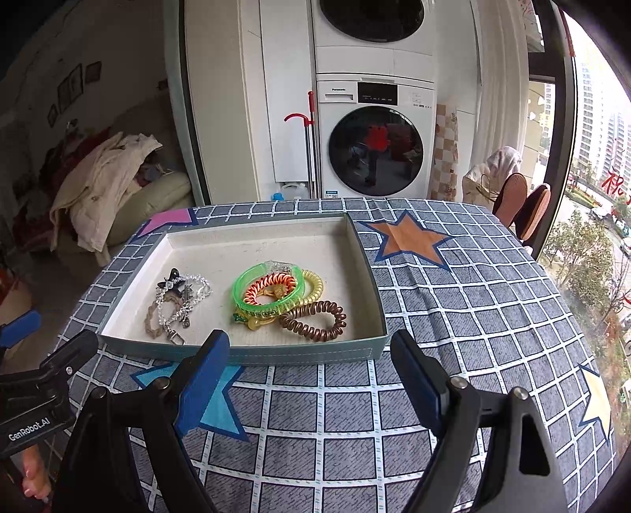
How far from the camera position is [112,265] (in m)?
0.34

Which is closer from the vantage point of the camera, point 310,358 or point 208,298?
point 310,358

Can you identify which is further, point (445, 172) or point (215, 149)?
point (445, 172)

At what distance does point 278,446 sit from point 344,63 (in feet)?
4.30

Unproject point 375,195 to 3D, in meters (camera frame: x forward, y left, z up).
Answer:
(1.248, -0.365, 0.404)

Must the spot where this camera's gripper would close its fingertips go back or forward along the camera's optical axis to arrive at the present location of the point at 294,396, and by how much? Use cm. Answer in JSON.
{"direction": "forward", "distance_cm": 4.6}

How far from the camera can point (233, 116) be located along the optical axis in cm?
82.2

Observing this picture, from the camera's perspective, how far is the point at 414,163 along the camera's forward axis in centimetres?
109.7

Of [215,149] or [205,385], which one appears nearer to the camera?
[205,385]

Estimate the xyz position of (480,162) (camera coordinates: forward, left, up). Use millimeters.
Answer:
(887, -845, 526)

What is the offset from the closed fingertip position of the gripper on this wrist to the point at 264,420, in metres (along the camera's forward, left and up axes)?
(0.031, 0.035, -0.080)

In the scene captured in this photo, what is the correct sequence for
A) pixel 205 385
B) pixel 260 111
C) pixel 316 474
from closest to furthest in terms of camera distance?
pixel 205 385, pixel 316 474, pixel 260 111

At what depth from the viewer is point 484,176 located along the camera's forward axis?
0.75 metres

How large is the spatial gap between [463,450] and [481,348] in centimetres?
19.9

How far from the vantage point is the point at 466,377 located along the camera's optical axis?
165 millimetres

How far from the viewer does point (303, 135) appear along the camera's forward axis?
3.718 feet

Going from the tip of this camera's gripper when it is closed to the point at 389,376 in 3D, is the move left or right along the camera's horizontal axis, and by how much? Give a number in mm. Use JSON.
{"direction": "right", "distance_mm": 67}

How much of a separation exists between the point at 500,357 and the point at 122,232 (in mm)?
1188

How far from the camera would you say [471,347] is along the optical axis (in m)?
0.19

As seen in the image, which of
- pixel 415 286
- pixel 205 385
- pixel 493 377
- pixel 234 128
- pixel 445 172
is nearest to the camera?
pixel 205 385

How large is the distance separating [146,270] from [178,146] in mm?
1051

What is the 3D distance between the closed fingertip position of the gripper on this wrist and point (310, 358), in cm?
6.9

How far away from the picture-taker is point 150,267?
11.71 inches

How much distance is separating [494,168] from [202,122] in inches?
48.77

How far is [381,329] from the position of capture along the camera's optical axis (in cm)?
19.3

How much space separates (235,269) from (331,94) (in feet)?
3.53

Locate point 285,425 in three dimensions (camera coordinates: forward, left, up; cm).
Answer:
(15.7, 1.8, -11.9)
